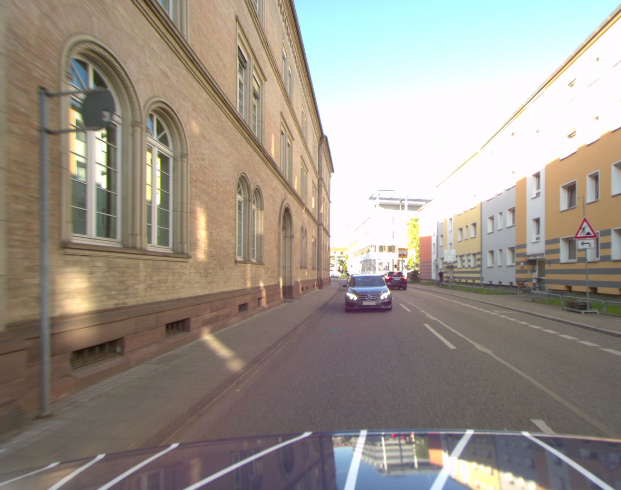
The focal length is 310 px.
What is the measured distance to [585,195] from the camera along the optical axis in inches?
517

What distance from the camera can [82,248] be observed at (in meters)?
4.94

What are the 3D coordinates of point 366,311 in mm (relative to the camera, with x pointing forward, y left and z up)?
(11219, -2124, -2444)

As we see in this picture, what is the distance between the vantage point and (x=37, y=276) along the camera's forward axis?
4013 millimetres

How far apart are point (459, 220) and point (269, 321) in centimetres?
2682

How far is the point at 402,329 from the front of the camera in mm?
8531

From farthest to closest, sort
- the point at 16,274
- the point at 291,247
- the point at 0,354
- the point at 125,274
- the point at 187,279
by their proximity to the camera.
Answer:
the point at 291,247
the point at 187,279
the point at 125,274
the point at 16,274
the point at 0,354

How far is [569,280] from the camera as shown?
13.9 metres

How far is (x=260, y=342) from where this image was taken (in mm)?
7458

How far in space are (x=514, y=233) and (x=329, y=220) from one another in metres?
21.5

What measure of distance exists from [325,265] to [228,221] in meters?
23.2

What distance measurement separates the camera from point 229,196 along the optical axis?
9.35m

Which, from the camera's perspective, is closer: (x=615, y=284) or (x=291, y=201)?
(x=615, y=284)

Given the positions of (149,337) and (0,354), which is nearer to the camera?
(0,354)

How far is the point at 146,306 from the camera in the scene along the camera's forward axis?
5.74 m

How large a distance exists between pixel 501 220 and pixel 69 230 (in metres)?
24.8

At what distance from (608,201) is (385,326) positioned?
460 inches

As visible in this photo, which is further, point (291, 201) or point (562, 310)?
point (291, 201)

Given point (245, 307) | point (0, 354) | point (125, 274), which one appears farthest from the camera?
point (245, 307)

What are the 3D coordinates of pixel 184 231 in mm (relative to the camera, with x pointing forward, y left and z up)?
(7290, 2573, 243)

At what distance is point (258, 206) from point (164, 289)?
6.44 m

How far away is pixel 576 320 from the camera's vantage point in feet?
28.9

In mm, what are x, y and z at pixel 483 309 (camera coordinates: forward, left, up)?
(12838, -7815, -2867)
